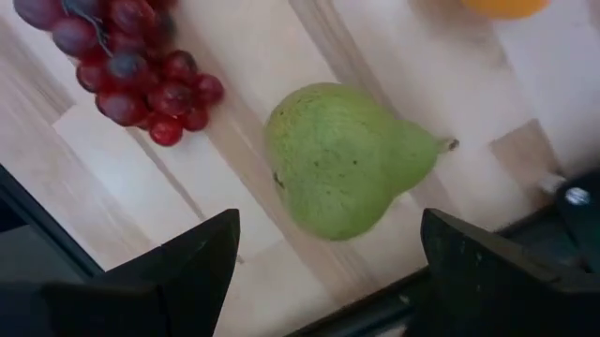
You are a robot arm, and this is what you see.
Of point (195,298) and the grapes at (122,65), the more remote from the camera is the grapes at (122,65).
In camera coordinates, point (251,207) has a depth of 206 millimetres.
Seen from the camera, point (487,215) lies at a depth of 193 millimetres.
